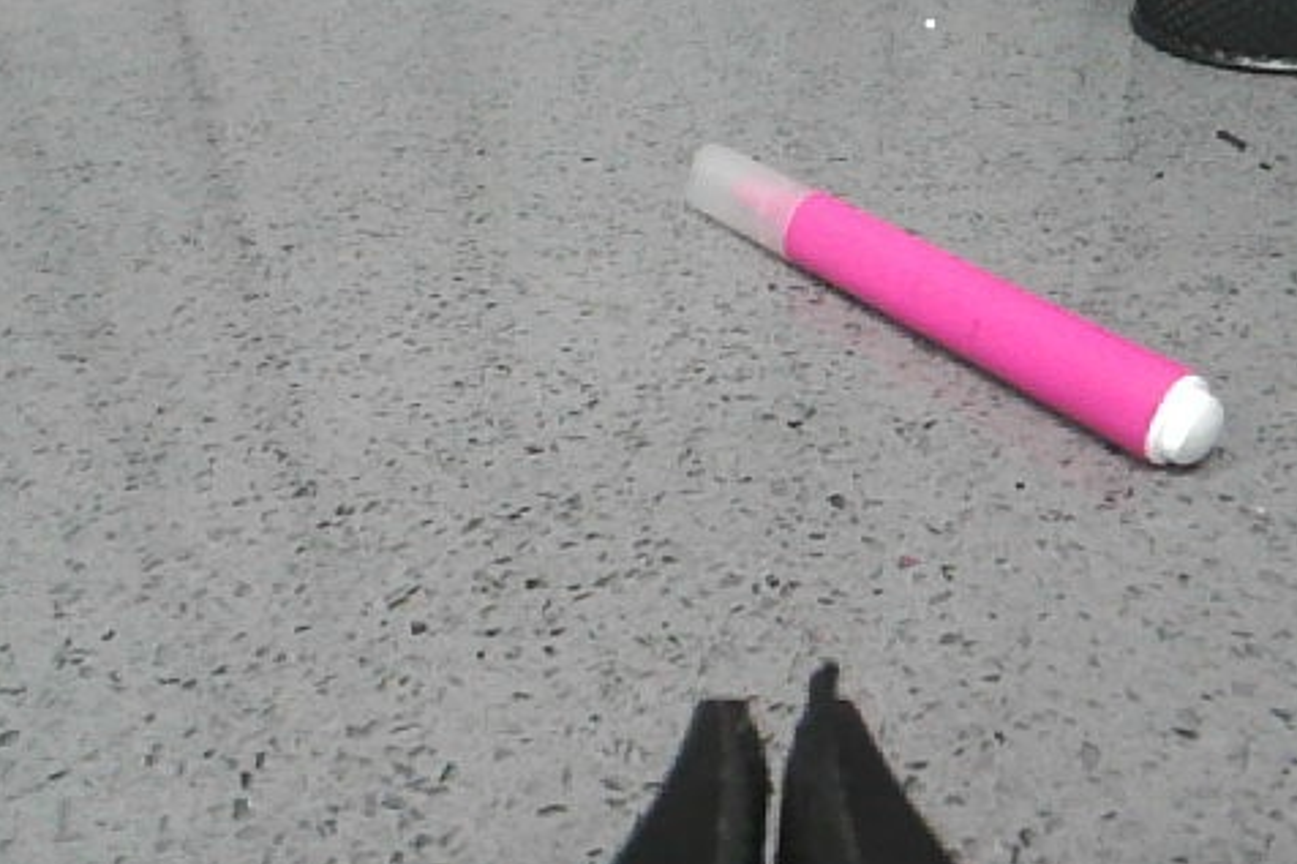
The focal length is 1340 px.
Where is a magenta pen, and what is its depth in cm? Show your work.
Position in the image: (952, 303)
Opposite edges: (934, 344), (972, 265)
Size in the image = sqrt((972 - 934)**2 + (344 - 265)**2) = 88 px
Physical size ~ 1.6 cm
Depth = focal length * physical size / size in the image = 1340 * 1.6 / 88 = 24.4 cm
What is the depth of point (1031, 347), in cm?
22.7
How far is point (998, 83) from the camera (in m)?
0.358
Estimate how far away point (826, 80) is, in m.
0.367
